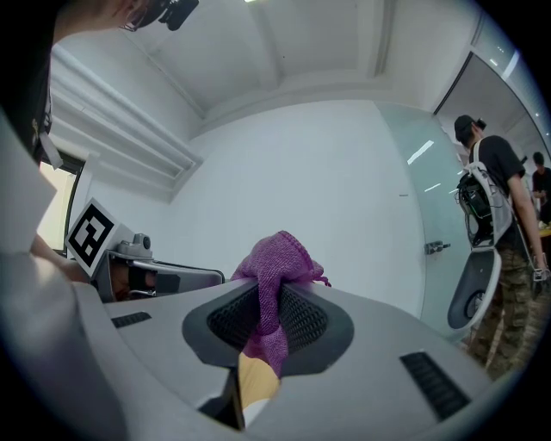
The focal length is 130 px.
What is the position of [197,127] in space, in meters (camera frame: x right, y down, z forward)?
(-1.219, -1.429, 1.674)

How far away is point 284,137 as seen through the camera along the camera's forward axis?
1.07 meters

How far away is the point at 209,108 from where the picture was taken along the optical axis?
5.685 feet

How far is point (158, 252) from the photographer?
1253 millimetres

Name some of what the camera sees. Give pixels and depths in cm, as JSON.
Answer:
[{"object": "cloth", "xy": [275, 270], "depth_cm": 9.3}]

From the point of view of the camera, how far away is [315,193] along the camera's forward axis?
90.5 centimetres

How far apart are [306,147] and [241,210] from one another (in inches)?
29.73

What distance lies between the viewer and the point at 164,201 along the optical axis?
52.77 inches

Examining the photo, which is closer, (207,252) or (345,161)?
(345,161)

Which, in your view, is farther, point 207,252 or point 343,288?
point 207,252

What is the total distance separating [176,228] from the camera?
4.126ft

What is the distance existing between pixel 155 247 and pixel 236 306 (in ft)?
5.74

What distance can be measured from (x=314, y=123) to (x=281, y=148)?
41.0 cm

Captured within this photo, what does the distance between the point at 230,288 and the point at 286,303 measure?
4.2cm

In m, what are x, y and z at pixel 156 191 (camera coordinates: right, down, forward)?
(-1.406, -0.301, 1.233)

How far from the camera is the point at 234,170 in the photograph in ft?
3.78

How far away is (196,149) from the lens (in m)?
1.42

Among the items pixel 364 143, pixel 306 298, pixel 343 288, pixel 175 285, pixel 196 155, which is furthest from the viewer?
pixel 196 155
